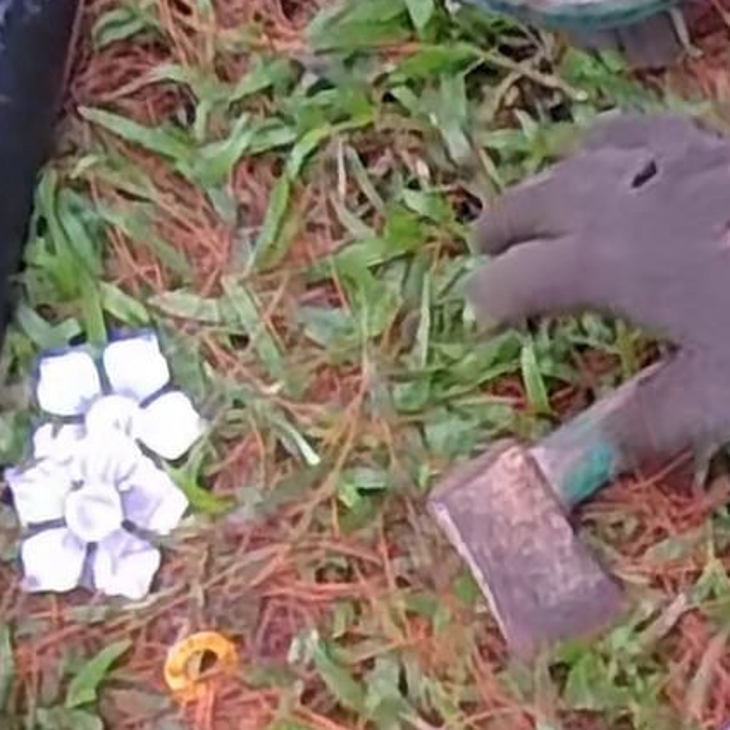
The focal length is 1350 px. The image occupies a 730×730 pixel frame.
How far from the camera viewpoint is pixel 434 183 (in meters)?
0.671

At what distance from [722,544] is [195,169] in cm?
31.7

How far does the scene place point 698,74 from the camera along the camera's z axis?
0.694 metres

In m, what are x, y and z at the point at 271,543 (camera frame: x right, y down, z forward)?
(-0.041, 0.079, 0.608)

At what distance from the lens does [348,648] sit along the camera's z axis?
23.67 inches

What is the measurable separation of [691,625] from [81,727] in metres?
0.272

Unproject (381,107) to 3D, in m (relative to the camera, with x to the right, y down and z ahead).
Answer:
(0.008, -0.132, 0.681)

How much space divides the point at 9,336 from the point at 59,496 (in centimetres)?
8.2

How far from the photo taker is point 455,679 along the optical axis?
60.0 cm

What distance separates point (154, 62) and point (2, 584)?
27.8 cm

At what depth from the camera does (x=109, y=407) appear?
2.112 ft

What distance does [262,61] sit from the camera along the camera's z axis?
26.91 inches

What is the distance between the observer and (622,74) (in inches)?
27.27

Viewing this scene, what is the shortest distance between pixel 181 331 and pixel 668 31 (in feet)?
0.985

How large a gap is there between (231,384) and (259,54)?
17.4cm

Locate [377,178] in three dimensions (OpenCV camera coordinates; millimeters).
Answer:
(7, -94, 670)

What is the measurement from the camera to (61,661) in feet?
2.011

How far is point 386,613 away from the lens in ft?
1.999
